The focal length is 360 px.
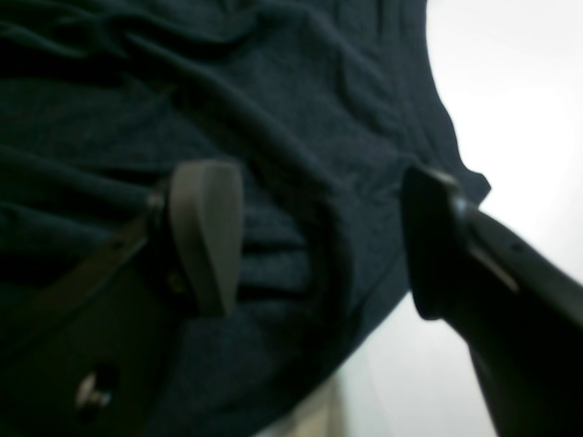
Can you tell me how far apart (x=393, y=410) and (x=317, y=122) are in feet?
0.443

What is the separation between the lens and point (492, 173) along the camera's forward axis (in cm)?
17.0

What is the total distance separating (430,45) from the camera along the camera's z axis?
20.0 cm

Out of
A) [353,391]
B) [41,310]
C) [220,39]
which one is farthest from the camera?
[220,39]

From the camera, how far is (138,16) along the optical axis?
0.664ft

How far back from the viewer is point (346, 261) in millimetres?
152

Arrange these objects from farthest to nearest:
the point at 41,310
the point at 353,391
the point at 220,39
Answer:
the point at 220,39 > the point at 353,391 > the point at 41,310

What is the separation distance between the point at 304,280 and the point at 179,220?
0.082m

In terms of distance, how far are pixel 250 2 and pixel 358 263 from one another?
0.535 feet

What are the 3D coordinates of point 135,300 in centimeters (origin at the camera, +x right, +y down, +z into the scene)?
(-3.2, 1.7, 7.7)

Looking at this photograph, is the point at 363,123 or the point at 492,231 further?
the point at 363,123

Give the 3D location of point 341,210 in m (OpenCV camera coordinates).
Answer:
(0.023, -0.003, 0.159)

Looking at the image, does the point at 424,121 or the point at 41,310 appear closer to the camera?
the point at 41,310

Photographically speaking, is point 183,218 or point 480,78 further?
point 480,78

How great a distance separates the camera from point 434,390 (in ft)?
0.462

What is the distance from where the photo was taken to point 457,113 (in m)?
0.182

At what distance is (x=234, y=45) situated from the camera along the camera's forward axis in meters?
0.200

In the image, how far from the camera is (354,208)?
0.162m

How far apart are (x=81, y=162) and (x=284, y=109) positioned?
0.324ft

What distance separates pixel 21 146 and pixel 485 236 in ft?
0.659

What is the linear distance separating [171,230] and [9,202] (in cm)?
12.3

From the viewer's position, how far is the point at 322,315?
0.149 meters

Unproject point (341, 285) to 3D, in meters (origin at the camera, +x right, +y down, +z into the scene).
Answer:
(0.021, 0.028, 0.149)
